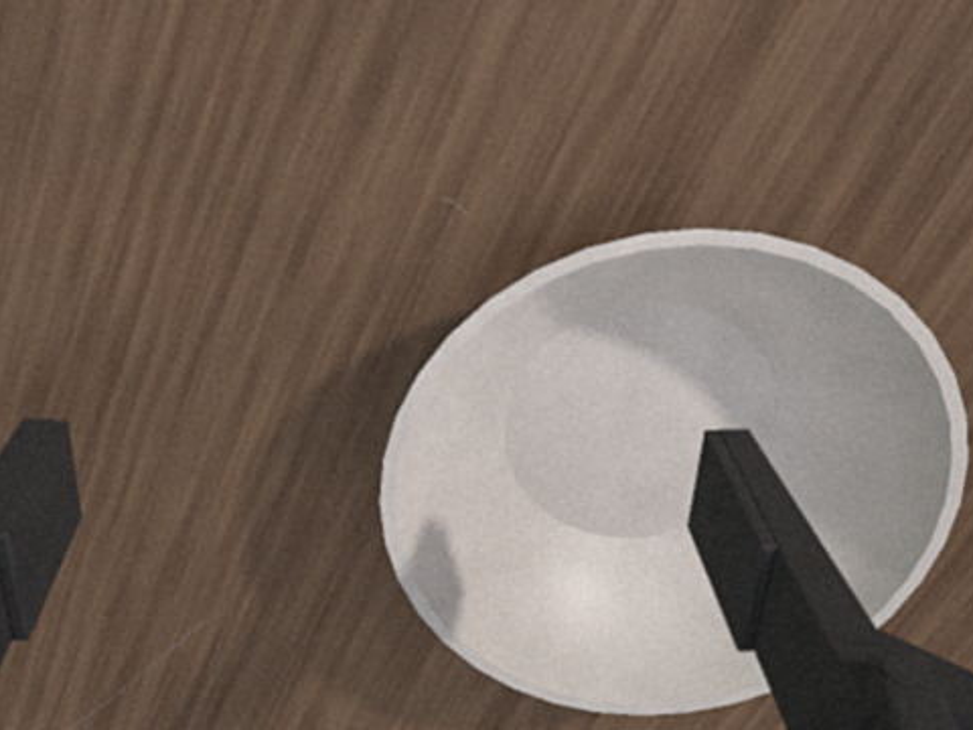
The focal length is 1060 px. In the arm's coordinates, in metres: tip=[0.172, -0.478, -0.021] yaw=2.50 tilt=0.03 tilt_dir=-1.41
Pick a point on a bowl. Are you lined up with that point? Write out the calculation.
Bowl: at (605, 449)
Spot straight below the gripper: (393, 308)
Gap right in the image ≈ 0.050 m
Gap up in the image ≈ -0.033 m
Image right, in the arm's axes = (cos(yaw), sin(yaw)) = (cos(2.50), sin(2.50)) = (-0.801, 0.598)
Image up, in the arm's axes = (-sin(yaw), cos(yaw)) = (-0.598, -0.801)
Move = gap right × image right + gap up × image up = 0.050 × (-0.801, 0.598) + (-0.033) × (-0.598, -0.801) = (-0.020, 0.056) m
Goal = tip + move = (0.172, -0.478) + (-0.020, 0.056) = (0.152, -0.422) m
Length of the move = √((-0.020)² + 0.056²) = 0.059 m
Lined up (within 0.02 m)? 0.059 ≥ 0.02, so no
